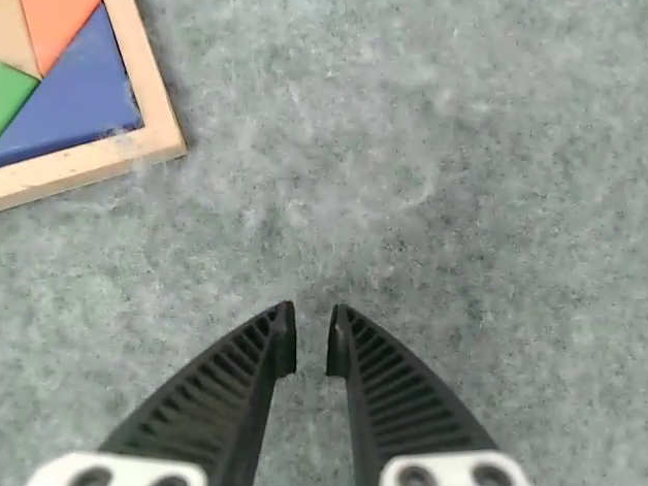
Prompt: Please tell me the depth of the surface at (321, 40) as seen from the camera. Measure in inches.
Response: about 6.9 inches

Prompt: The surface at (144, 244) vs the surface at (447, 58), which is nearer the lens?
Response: the surface at (144, 244)

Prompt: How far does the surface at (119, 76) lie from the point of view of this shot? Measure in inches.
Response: about 6.4 inches

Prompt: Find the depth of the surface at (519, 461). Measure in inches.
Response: about 5.7 inches

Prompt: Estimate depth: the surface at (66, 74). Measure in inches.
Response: about 6.3 inches

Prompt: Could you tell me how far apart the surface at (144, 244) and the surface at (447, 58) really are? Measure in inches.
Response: about 5.1 inches

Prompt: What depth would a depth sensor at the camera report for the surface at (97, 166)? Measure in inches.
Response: about 6.1 inches

